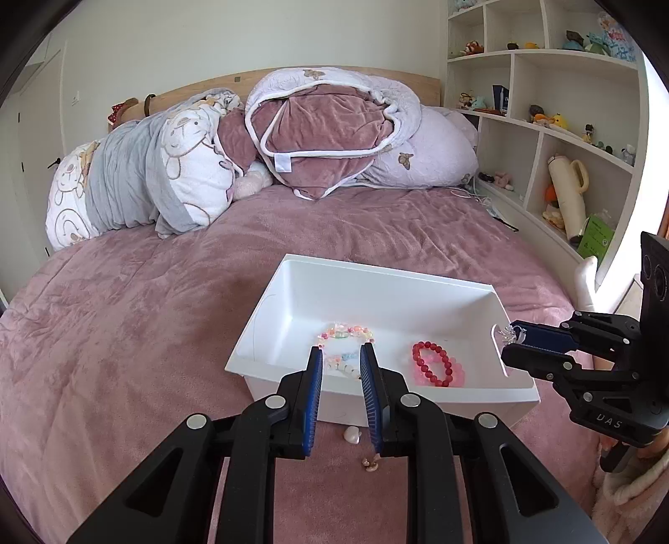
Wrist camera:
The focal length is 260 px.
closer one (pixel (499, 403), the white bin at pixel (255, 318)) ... pixel (499, 403)
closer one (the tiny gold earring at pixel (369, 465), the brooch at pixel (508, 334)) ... the brooch
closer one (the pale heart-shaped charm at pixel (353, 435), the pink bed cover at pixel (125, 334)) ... the pale heart-shaped charm
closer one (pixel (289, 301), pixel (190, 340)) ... pixel (190, 340)
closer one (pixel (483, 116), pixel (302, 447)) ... pixel (302, 447)
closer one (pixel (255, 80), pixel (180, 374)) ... pixel (180, 374)
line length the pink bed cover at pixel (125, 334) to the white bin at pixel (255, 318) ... 26.6 cm
